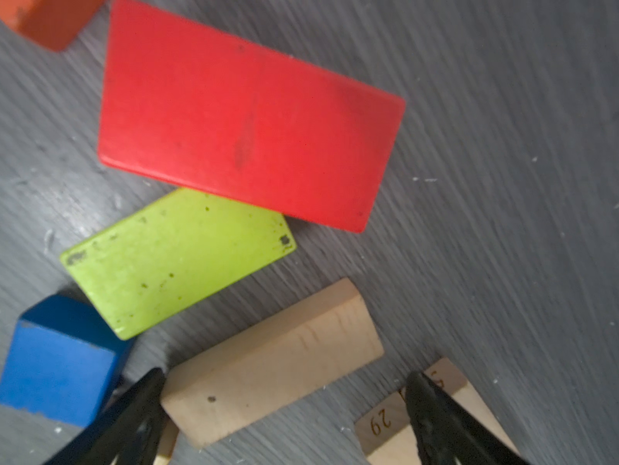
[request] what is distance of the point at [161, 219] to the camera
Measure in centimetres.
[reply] 6.8 centimetres
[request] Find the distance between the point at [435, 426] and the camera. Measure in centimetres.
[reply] 8.8 centimetres
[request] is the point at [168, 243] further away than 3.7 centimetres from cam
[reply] yes
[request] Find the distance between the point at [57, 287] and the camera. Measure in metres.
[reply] 0.081 metres
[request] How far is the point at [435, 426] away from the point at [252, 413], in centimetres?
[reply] 6.1 centimetres
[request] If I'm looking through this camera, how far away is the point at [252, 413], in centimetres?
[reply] 9.0 centimetres
